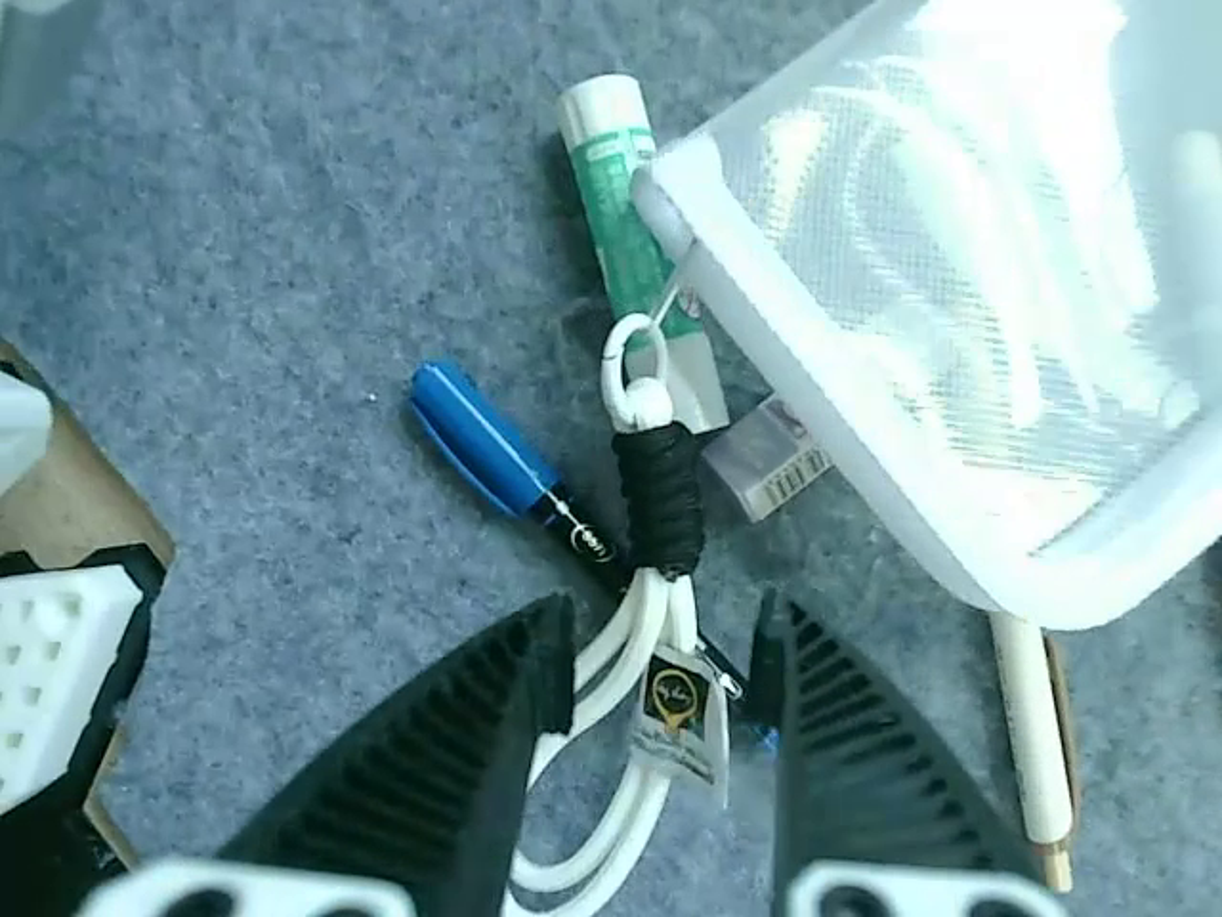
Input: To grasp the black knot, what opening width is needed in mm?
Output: 15 millimeters
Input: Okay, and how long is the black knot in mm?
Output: 31 millimeters
